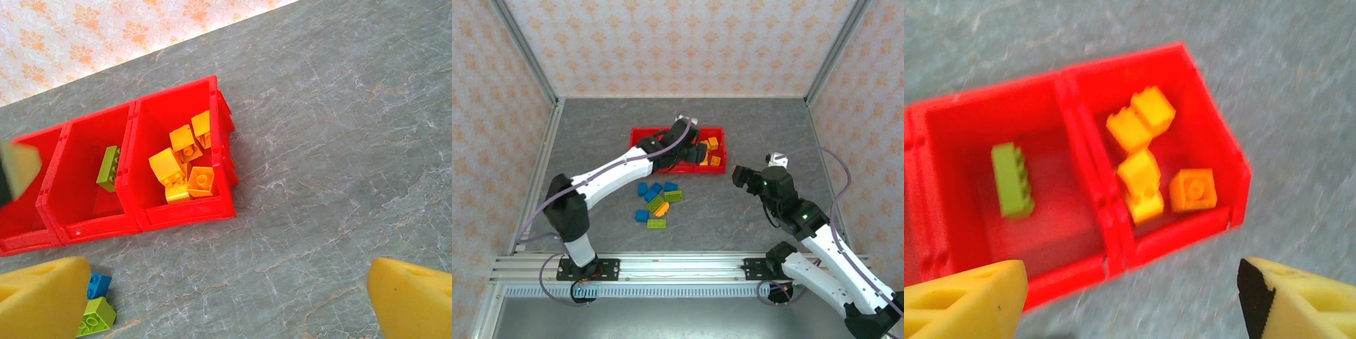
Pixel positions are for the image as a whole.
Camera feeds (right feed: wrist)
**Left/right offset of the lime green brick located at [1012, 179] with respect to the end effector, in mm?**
106 mm left

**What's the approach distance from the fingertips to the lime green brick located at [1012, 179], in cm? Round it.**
around 15 cm

